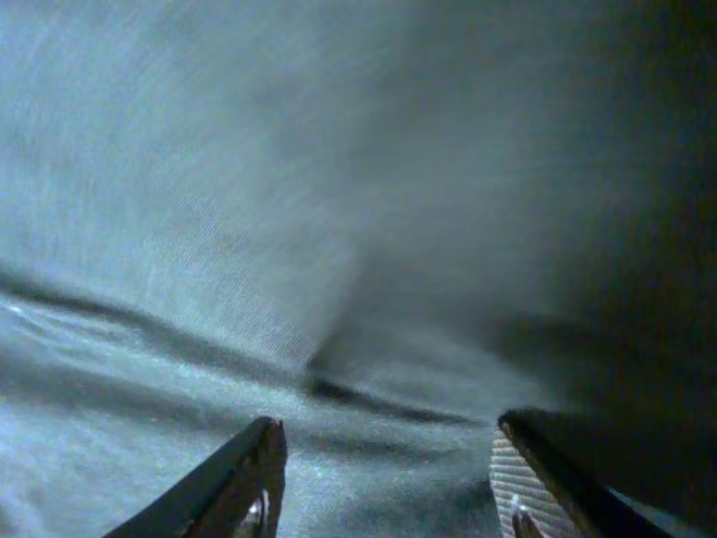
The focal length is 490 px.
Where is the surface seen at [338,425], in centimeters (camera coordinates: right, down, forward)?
(-0.5, 3.8, 11.9)

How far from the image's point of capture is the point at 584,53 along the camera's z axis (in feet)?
0.196

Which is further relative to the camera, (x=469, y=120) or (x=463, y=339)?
(x=463, y=339)

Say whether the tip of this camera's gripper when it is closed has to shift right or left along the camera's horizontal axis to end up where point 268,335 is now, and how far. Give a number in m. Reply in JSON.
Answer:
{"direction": "left", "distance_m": 0.027}

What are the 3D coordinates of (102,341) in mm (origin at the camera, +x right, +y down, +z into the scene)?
(-73, 21, 144)

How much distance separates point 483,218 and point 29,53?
10.2cm

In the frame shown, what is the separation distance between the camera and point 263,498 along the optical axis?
0.081 meters

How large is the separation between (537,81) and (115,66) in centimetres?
8.1

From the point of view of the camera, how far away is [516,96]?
0.066 m

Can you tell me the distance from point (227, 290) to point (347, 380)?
1.36 inches

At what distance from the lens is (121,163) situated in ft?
0.363

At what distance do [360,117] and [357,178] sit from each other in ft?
0.035

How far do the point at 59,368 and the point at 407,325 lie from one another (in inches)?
4.84

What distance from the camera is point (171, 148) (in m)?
0.101

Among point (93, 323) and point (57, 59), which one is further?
point (93, 323)

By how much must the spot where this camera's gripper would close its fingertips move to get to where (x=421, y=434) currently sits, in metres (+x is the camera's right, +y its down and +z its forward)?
(0.008, 0.003, 0.014)

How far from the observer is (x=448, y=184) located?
7.7 centimetres

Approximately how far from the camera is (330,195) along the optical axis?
0.089 meters

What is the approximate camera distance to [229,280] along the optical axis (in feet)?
0.370

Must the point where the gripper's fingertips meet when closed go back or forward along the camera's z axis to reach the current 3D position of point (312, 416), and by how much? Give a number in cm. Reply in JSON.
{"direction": "forward", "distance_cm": 2.7}

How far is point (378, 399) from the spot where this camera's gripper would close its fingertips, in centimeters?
1.5

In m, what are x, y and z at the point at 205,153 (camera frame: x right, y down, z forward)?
(-0.030, -0.023, 0.098)

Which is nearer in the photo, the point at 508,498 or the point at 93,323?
the point at 508,498

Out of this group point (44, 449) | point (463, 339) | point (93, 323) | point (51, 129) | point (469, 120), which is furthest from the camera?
point (44, 449)

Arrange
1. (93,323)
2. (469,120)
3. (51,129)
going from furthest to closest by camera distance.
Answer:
(93,323) > (51,129) > (469,120)

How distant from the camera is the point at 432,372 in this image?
9.8 cm

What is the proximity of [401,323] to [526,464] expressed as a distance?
0.034 meters
